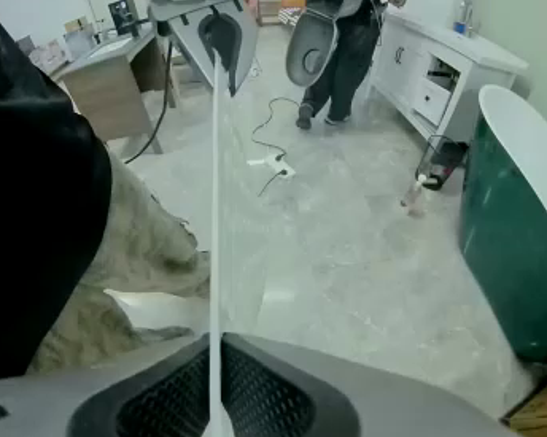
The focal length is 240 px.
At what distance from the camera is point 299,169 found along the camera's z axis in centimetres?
148.6

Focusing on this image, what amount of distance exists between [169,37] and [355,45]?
1615 millimetres

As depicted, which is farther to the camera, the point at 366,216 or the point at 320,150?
the point at 320,150

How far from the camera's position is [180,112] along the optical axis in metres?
1.867

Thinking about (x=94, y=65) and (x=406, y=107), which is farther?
(x=406, y=107)

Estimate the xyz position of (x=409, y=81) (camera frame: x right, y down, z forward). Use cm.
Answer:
(96.4, -91.5, 148.2)

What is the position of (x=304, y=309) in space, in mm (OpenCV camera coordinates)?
(140, 384, 1010)

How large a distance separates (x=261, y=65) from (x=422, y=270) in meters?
2.478

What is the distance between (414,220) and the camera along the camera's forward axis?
4.277 ft

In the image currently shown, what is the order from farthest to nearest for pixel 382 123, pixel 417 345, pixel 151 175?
1. pixel 382 123
2. pixel 151 175
3. pixel 417 345

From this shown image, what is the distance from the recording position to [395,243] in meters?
1.212

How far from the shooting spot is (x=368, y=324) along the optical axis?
981 mm

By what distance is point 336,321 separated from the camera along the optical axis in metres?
0.986

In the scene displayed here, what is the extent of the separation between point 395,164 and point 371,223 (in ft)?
1.790

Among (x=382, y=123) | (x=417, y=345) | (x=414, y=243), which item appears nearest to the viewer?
(x=417, y=345)

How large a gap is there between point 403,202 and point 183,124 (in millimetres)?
1628

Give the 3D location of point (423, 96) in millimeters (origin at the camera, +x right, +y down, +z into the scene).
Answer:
(989, -765, 1390)

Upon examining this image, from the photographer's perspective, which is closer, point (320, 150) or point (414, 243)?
point (414, 243)

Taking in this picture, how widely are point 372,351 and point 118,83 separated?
186.1cm

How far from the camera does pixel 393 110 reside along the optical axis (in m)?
1.944

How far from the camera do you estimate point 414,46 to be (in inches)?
52.65

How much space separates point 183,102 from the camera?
6.438 feet

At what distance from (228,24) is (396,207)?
135.7cm
